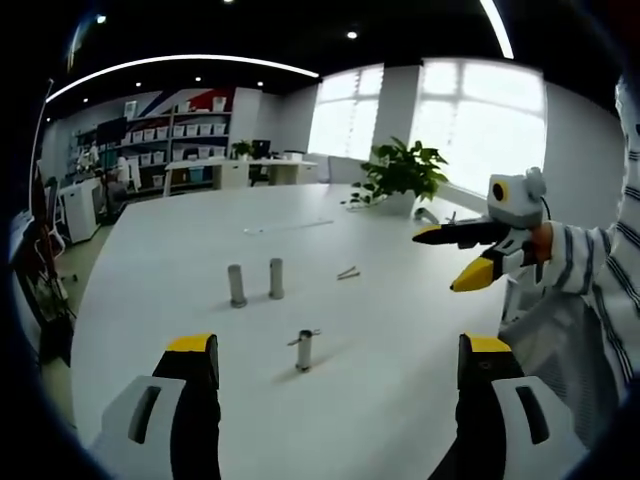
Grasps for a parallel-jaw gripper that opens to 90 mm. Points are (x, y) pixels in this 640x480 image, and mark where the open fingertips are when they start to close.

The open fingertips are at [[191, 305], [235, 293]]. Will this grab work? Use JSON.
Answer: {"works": false, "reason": "finger_hits_object"}

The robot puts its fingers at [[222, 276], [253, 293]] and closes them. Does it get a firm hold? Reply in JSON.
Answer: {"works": true}

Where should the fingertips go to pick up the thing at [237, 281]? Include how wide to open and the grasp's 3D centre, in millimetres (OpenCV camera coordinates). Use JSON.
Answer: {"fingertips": [[222, 287], [250, 284]], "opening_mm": 42, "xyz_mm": [-143, 60, 282]}

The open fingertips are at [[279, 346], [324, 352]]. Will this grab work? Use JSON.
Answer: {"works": true}

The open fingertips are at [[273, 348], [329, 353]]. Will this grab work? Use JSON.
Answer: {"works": true}

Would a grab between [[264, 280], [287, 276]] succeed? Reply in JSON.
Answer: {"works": true}

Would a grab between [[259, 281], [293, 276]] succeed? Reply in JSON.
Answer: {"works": true}

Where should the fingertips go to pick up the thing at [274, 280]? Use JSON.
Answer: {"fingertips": [[263, 278], [288, 278]]}

